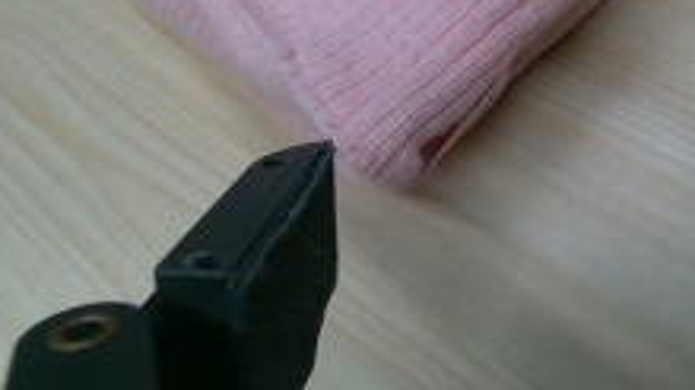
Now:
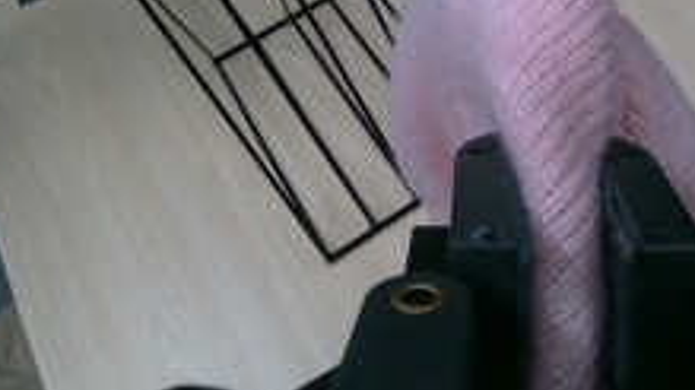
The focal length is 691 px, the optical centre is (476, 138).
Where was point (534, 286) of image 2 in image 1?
on the gripper
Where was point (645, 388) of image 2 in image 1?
on the gripper
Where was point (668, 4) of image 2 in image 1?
out of view
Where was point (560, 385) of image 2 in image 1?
moved
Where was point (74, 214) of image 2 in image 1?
out of view
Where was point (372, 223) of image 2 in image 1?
out of view
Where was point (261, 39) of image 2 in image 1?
out of view
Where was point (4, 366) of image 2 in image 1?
out of view
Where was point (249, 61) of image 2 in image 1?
out of view
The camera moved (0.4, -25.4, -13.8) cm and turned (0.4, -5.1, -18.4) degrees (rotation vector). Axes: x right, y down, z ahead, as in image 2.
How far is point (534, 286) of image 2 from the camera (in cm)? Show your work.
In image 1: it moves with the camera, so can't triangulate
Depth ≈ 8.5 cm
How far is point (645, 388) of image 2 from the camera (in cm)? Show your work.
In image 1: it moves with the camera, so can't triangulate
Depth ≈ 7.9 cm
